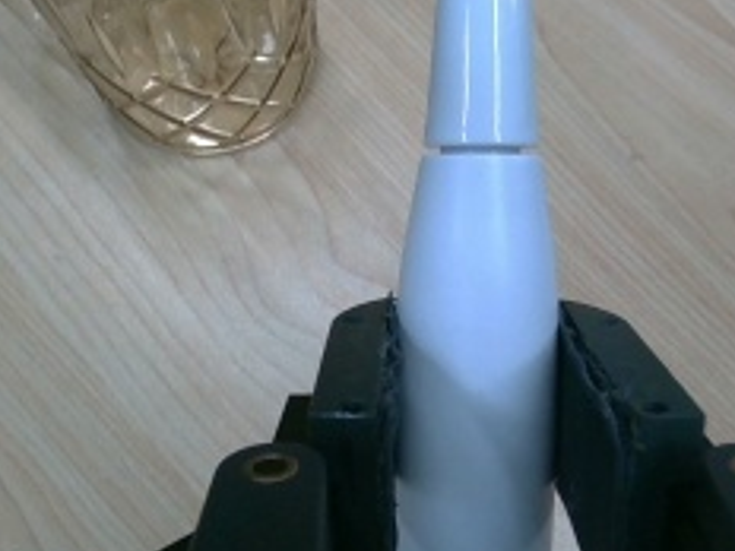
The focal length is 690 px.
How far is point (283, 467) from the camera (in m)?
0.072
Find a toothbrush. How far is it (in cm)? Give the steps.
Pixel: (476, 302)
Endpoints: (400, 312), (555, 314)
Size in the image = √((555 - 400)² + (314 - 312)²) = 155 px
Physical size ≈ 2.1 cm
Depth = focal length · physical size / size in the image = 690 · 2.1 / 155 = 9.3 cm
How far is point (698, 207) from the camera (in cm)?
21.9
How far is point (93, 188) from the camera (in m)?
0.212
